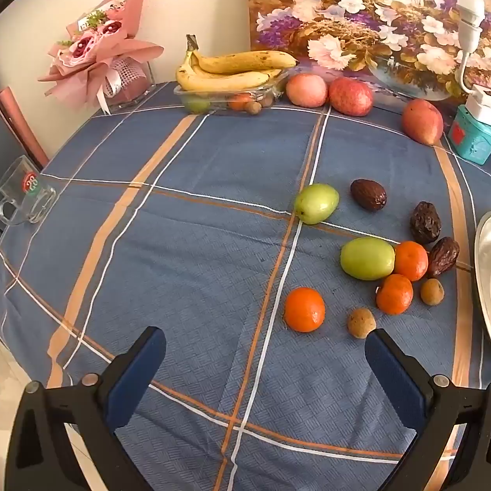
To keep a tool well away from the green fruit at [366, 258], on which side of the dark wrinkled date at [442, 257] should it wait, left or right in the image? right
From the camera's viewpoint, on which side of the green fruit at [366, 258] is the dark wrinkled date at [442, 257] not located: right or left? left
